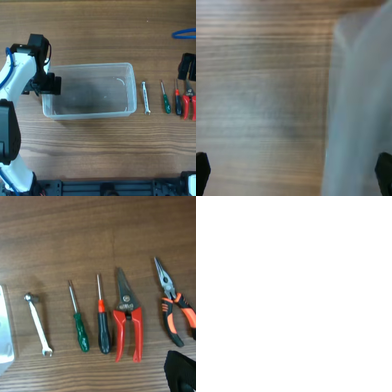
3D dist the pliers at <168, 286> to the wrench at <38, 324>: 24.7 cm
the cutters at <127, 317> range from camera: 32.8 cm
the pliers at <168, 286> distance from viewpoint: 32.9 cm
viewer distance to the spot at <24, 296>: 30.5 cm
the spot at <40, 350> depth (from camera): 33.6 cm
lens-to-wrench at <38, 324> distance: 32.4 cm
